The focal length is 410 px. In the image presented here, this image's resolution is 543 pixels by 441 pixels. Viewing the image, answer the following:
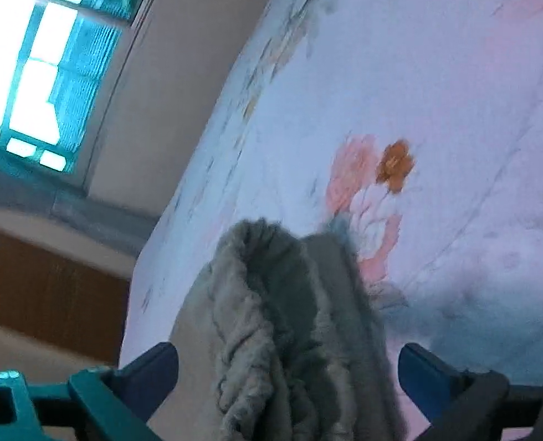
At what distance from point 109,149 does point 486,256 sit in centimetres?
189.3

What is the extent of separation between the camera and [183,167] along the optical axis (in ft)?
6.12

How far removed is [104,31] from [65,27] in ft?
0.66

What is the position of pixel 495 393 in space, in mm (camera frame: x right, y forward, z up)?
(48, 73, -37)

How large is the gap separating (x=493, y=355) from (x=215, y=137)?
85.7 centimetres

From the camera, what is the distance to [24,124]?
5.856ft

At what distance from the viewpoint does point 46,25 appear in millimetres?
1549

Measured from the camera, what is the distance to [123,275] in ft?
7.02

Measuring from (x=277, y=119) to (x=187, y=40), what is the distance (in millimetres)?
1340

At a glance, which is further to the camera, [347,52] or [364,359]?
[347,52]

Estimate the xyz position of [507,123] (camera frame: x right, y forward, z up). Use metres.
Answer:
(0.094, 0.144, 0.041)

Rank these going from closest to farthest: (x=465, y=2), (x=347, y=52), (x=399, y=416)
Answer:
(x=399, y=416)
(x=465, y=2)
(x=347, y=52)

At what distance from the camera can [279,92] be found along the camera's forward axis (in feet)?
1.64

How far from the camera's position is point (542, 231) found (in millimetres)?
115

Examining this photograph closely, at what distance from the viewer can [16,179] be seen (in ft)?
5.50

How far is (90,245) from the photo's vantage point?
79.29 inches

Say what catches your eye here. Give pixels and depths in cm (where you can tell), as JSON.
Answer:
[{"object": "brown wooden cabinet", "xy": [11, 276], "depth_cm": 208.7}, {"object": "window", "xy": [17, 38]}, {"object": "bed", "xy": [521, 99], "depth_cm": 14.0}, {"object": "pants", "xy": [288, 348]}]
